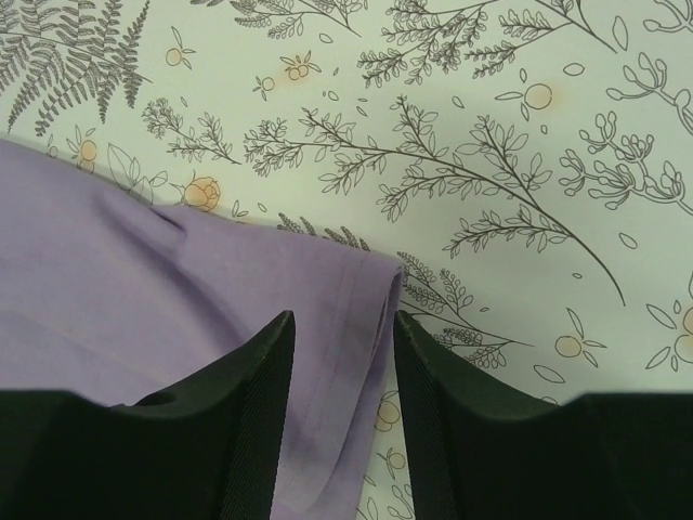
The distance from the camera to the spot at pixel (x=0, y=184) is 21.7 centimetres.
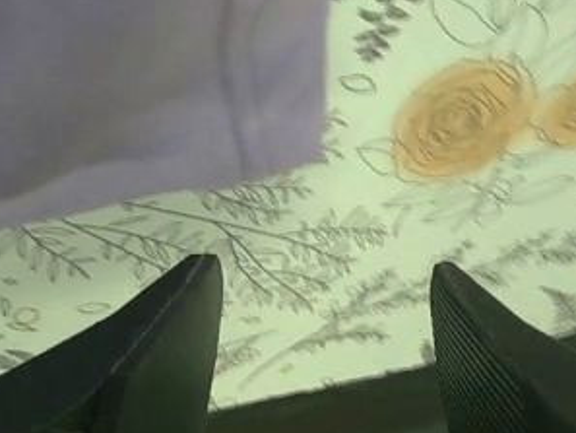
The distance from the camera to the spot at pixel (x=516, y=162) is 21.4 centimetres.
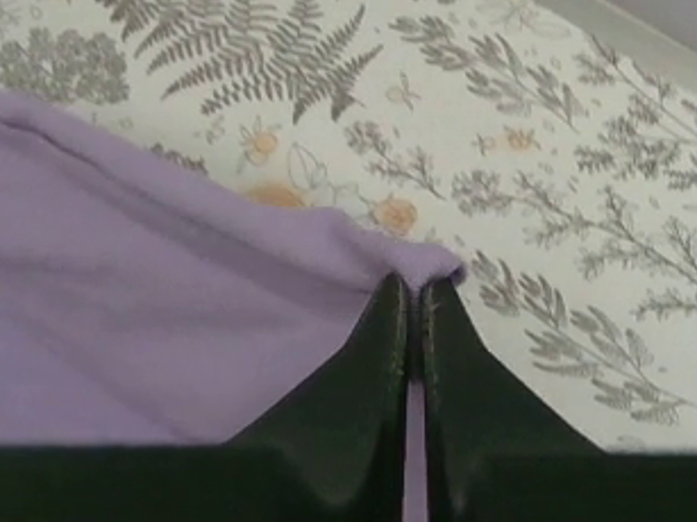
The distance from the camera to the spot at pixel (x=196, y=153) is 42.4 centimetres.
